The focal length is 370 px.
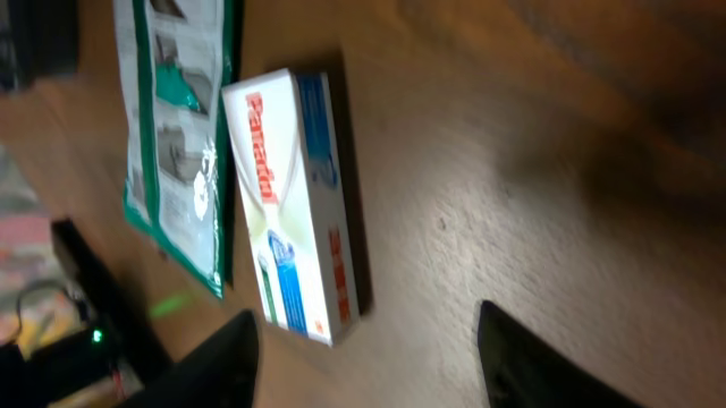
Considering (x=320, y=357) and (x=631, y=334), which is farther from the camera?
(x=320, y=357)

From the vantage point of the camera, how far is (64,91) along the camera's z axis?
383 millimetres

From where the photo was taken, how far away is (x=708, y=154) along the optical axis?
93 millimetres

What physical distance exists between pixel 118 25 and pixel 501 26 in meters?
0.24

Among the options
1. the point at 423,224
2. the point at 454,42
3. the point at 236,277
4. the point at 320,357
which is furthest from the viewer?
the point at 236,277

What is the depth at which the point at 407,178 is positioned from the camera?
0.15 m

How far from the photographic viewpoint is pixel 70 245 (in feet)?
1.53

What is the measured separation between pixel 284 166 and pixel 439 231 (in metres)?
0.07

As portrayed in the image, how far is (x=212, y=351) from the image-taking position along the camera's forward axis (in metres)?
0.07

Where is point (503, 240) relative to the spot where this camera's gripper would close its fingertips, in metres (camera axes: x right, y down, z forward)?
(0.051, -0.021, 0.036)

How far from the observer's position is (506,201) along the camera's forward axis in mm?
127

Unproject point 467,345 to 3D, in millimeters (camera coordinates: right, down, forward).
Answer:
(44, 58, 150)

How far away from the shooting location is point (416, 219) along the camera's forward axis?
151 mm

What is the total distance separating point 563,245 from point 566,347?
3.7 cm

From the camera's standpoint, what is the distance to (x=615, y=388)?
11.9cm

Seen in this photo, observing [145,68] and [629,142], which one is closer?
[629,142]

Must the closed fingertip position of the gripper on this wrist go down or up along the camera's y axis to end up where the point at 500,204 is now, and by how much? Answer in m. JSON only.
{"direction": "up", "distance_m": 0.034}

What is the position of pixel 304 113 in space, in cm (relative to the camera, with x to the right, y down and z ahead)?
(-2.2, -3.6, 14.9)

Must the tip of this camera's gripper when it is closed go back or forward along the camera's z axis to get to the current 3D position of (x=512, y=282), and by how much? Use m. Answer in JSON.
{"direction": "forward", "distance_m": 0.037}

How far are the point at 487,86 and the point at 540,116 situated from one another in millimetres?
20

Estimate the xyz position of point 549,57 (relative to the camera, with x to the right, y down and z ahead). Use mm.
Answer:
(57, -43, 109)

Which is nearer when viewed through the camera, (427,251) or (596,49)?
(596,49)

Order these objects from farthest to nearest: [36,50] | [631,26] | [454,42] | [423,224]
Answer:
[36,50] > [423,224] > [454,42] > [631,26]

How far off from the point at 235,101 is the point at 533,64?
123mm

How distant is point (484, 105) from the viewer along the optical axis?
0.406 feet

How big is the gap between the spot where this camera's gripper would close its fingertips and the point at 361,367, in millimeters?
112
